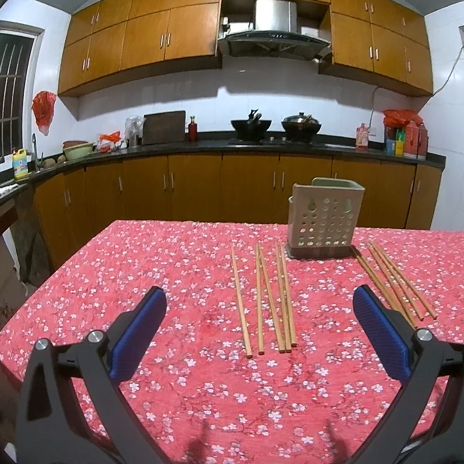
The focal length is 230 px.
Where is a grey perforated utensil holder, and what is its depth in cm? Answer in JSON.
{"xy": [323, 214], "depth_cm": 39.7}
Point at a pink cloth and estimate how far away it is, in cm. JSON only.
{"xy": [268, 408], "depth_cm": 16.6}
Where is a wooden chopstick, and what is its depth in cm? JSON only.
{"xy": [238, 285], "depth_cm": 34.5}
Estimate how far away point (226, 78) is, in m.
1.71
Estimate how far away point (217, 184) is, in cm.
151.1
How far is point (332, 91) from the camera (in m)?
1.79
